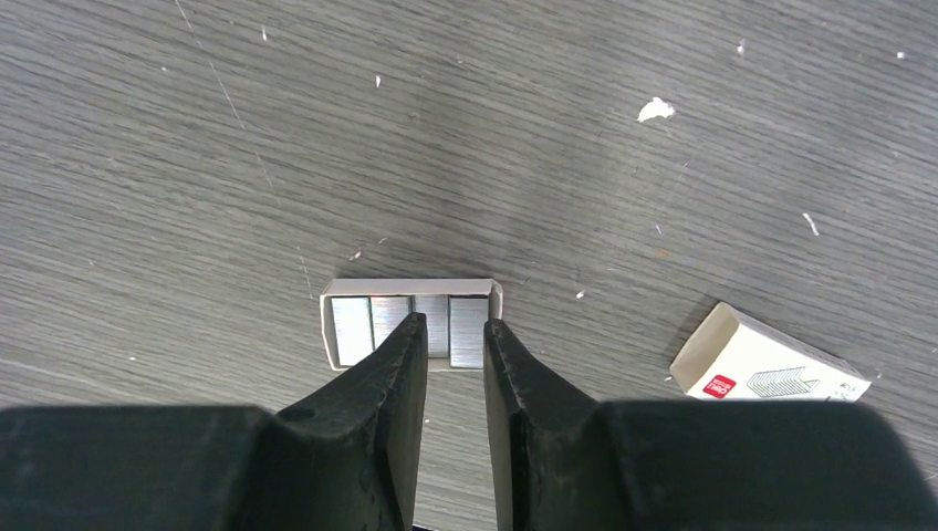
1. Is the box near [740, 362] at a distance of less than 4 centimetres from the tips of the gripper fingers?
No
